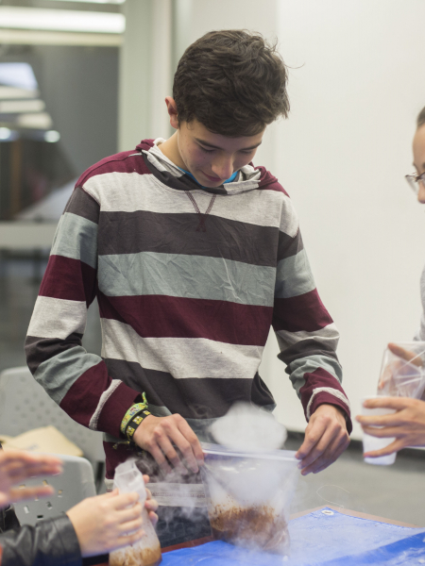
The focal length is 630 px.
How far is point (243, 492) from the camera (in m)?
1.200
